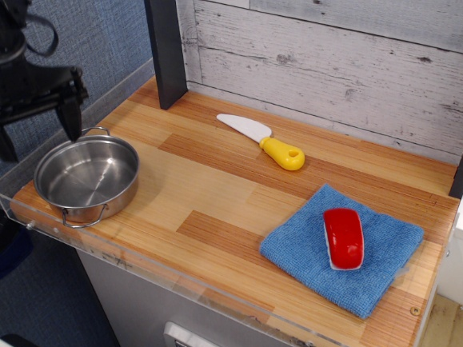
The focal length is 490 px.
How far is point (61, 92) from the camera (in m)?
0.400
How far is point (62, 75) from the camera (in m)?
0.394
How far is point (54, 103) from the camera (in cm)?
40.6
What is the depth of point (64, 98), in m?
0.400
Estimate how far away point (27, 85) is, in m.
0.372
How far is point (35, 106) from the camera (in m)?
0.398
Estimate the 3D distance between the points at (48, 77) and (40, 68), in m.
0.013
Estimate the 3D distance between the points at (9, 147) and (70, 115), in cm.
5.6
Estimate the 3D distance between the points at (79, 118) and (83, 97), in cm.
1.8
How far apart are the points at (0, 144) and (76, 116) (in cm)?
6.4
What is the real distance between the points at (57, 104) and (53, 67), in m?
0.030
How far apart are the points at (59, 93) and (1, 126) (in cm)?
5.2
